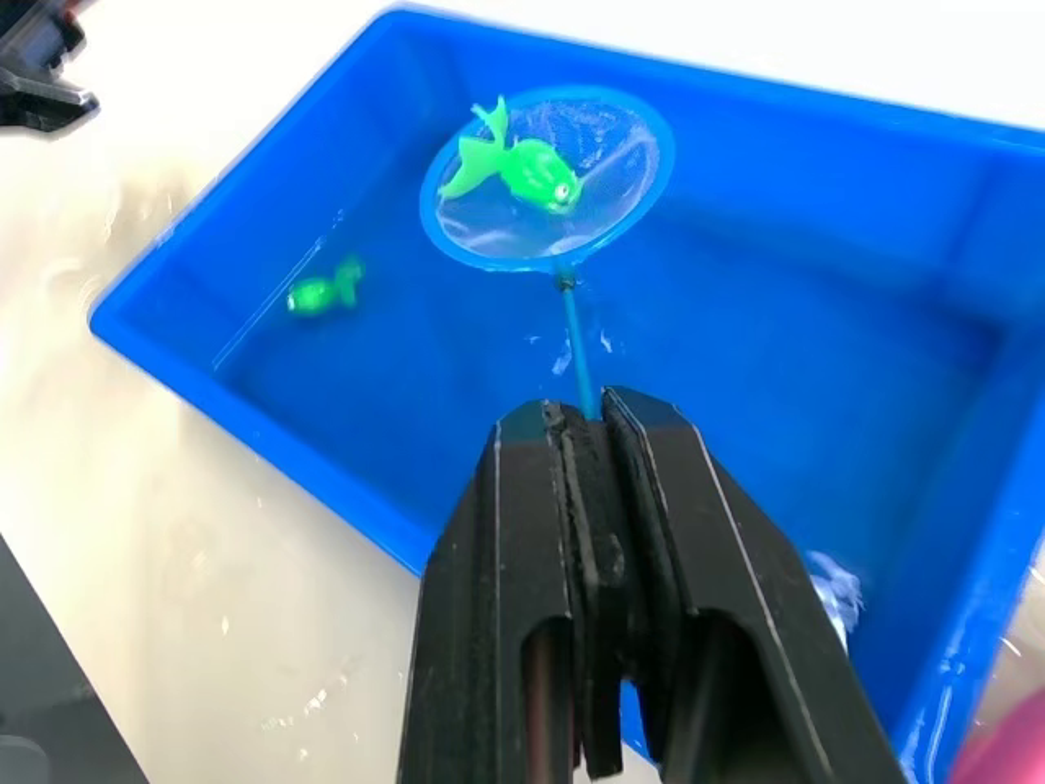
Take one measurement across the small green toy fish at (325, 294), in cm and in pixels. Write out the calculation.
Real size: about 3.7 cm
Edges: (291, 311), (361, 277)
Apparent size = sqrt((361 - 291)^2 + (311 - 277)^2) = 78 px
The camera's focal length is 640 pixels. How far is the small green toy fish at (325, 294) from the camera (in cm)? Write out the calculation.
Distance from the camera = focal length * real size / apparent size = 640 * 3.7 / 78 = 30.4 cm
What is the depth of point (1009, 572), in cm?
14.1
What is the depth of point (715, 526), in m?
0.062
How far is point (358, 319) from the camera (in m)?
0.294
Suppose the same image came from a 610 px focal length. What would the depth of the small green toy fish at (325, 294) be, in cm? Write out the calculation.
Distance from the camera = focal length * real size / apparent size = 610 * 3.7 / 78 = 28.9 cm
